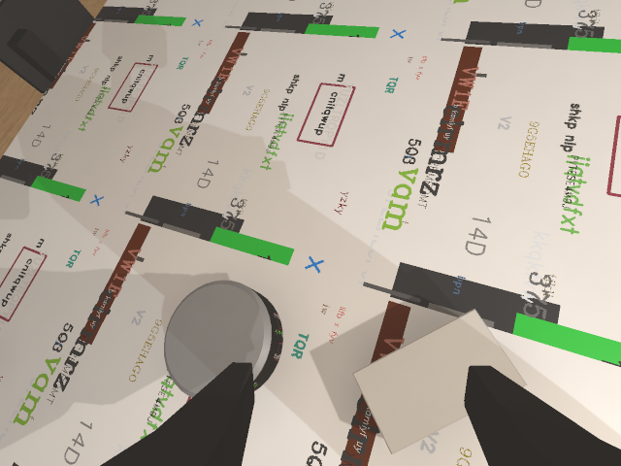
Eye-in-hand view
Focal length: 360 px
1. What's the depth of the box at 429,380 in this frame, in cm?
It's 21.0 cm away.
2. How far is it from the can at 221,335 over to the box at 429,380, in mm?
141 mm
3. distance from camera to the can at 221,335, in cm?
I'd say 25.8 cm.
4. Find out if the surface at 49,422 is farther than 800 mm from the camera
nope
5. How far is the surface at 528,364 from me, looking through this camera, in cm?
Somewhere near 23.7 cm.
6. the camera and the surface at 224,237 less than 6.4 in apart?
nope
